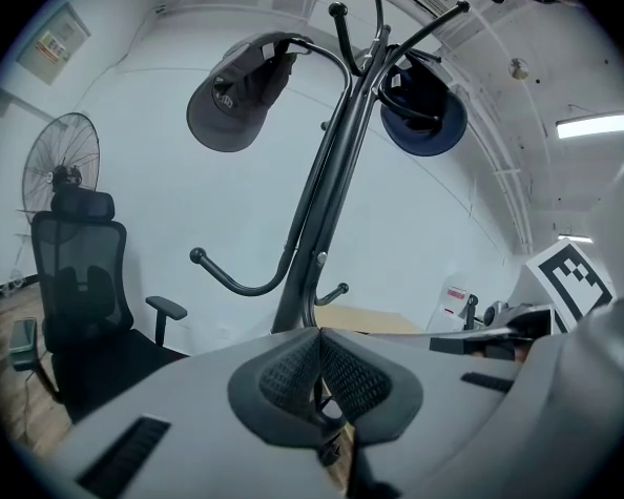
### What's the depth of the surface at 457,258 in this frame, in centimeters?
158.3 centimeters.

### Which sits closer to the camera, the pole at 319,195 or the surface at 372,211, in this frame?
The pole at 319,195.

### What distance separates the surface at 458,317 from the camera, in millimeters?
1334 millimeters.

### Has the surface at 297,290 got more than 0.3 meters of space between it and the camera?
No.

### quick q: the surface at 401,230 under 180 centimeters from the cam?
Yes.

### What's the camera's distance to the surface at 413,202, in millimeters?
1280 millimeters.

